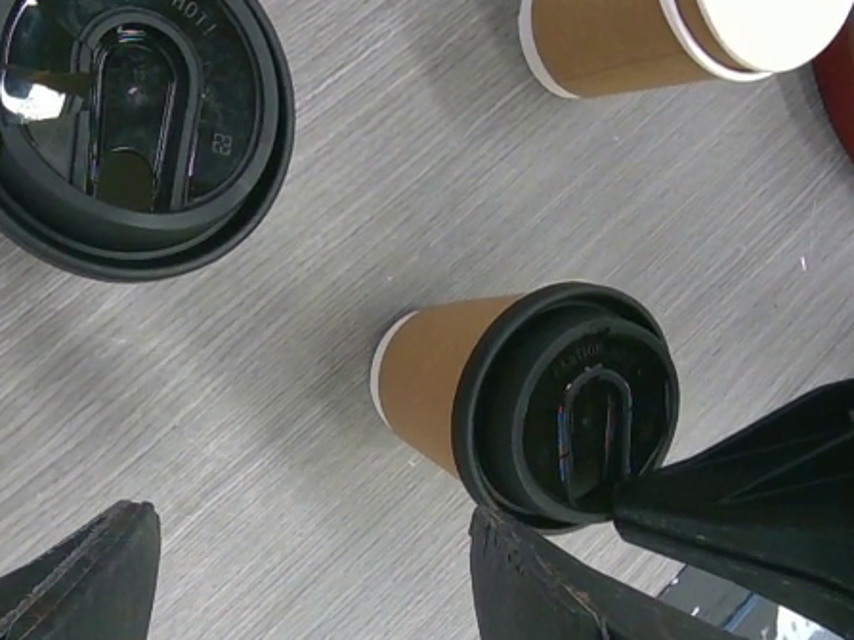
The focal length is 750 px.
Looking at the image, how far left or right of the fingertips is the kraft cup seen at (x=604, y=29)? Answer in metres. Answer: Looks like 0.113 metres right.
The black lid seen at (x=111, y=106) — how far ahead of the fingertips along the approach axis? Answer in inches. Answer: Approximately 3.6 inches.
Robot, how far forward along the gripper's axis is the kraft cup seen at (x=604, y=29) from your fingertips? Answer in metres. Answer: Approx. 0.223 metres.
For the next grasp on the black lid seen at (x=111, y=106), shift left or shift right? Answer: I'd say left.
